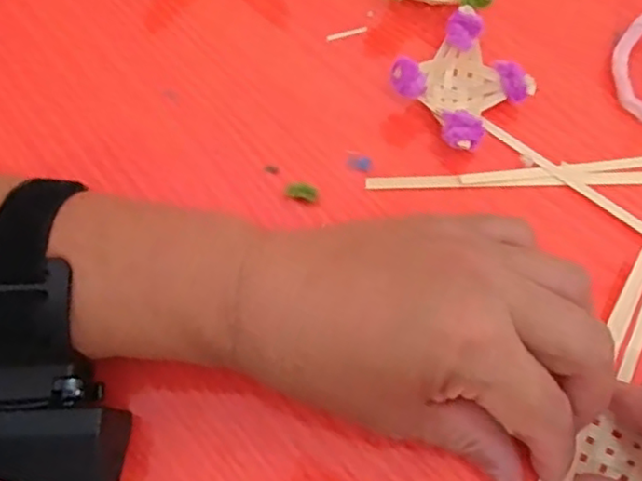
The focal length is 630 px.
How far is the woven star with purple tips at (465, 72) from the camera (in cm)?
30.2
